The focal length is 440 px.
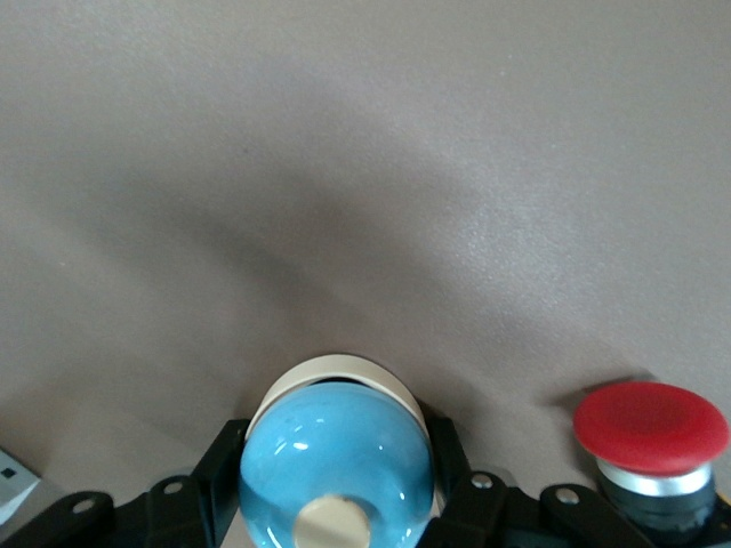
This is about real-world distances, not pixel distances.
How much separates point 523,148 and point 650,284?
0.058 m

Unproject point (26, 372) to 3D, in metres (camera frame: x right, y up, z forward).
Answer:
(-0.115, -0.033, 0.148)

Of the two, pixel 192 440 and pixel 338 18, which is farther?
pixel 192 440

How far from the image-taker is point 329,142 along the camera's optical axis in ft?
0.439

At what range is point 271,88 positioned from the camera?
0.132 m

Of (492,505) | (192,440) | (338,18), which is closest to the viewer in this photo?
(492,505)

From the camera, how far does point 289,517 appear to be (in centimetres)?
11.4

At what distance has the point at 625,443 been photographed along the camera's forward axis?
0.116 meters

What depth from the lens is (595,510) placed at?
9.8cm

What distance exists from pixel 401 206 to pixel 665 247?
82 millimetres

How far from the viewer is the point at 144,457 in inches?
5.95

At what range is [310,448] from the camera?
116mm

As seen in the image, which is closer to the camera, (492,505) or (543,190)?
(492,505)

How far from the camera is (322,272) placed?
140 millimetres

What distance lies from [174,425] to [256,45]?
0.125 metres

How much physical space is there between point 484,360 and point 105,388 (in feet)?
0.416

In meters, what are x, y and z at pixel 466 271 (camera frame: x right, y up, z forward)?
(0.031, 0.001, 0.138)

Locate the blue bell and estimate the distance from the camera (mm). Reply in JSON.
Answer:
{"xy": [337, 462], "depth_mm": 114}
